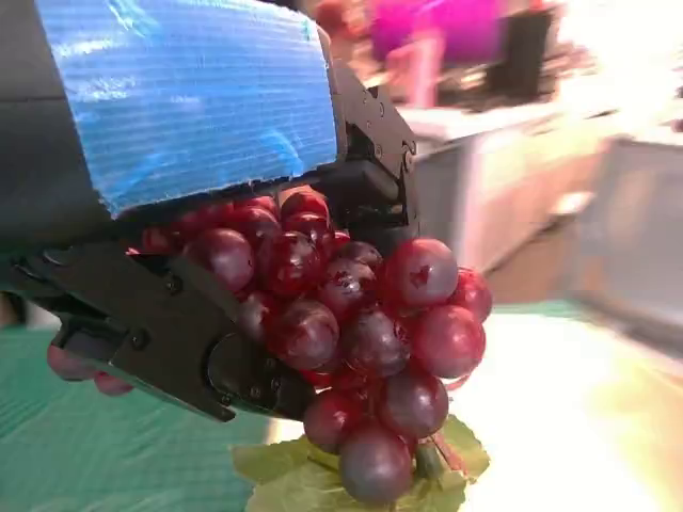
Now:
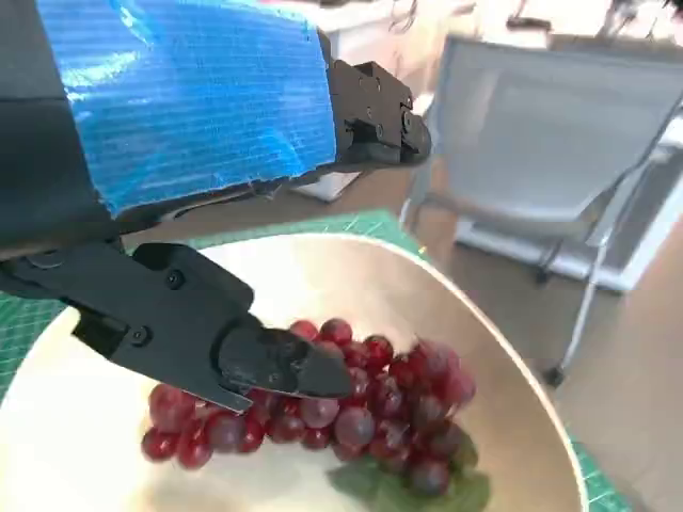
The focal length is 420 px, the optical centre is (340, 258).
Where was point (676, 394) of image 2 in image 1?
out of view
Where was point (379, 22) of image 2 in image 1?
[520, 124]
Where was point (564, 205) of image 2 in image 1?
out of view
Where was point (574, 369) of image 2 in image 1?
out of view
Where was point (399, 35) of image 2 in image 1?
[538, 135]
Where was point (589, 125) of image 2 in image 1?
out of view
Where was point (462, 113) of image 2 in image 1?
[620, 211]
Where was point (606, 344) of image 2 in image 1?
out of view
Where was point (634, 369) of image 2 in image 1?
out of view
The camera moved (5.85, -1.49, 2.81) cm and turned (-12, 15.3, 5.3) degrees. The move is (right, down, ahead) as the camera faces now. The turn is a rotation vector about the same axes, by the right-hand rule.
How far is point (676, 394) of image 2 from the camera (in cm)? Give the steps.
Same point in image 1: out of view, so can't triangulate
Depth by eye ≈ 112.6 cm
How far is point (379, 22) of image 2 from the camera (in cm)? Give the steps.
Same point in image 1: (520, 124)
Lens distortion: small
Corrected for the turn = (520, 124) rotated by (12, -15.3, -5.3) degrees = (392, 21)
Shift in x = 392 - 379 = 13 px
Pixels from centre = 392 - 340 = 52 px
Depth = (focal length * move right - pixels from centre * move ahead) / shift = (420 * 5.85 - 52 * 2.81) / 13 = (2457 - 146.12) / 13 = 2310.88 / 13 = 177.8 cm
